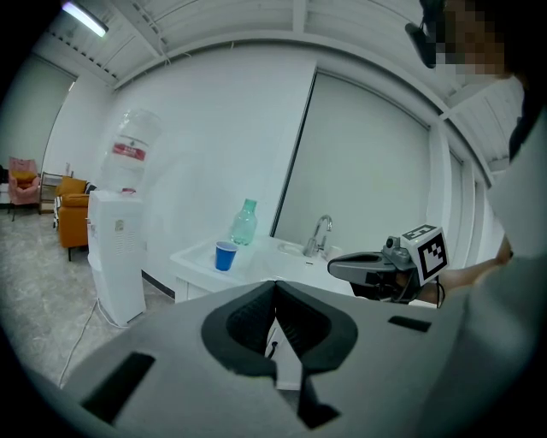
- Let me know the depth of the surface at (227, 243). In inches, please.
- 16.4 in.
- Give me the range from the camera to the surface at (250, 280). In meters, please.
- 0.359 m.
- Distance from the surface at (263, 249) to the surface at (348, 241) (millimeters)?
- 677 mm.
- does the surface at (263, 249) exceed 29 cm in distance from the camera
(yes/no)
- Yes.
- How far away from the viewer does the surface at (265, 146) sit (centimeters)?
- 78.7 cm.
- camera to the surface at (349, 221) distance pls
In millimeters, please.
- 919 mm.
